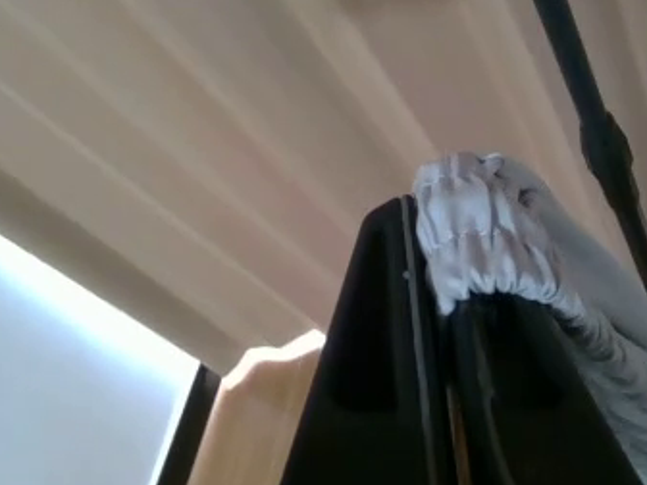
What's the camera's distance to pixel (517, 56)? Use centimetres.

about 73.3 centimeters

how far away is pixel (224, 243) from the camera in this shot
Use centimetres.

about 129.8 centimeters

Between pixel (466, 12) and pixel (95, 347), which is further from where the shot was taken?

pixel (95, 347)

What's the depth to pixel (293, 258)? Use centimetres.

about 128.4 centimeters

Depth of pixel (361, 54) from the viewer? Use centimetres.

about 78.8 centimeters

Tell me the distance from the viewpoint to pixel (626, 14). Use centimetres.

about 67.8 centimeters

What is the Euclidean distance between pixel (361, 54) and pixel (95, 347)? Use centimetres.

about 110.3 centimeters

